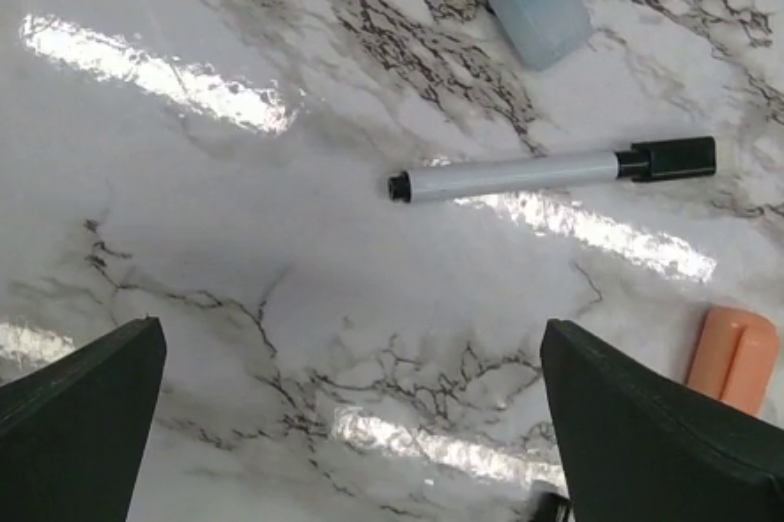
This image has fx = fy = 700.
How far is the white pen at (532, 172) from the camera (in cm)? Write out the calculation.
Actual size ≈ 10.5 cm
Opposite edges: (388, 186), (715, 156)
Apparent size = √((715 - 388)² + (186 - 156)²) = 328 px
Depth = focal length × actual size / apparent size = 700 × 10.5 / 328 = 22.4 cm
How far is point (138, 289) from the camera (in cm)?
19.7
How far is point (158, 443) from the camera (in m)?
0.20
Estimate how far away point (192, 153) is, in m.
0.20
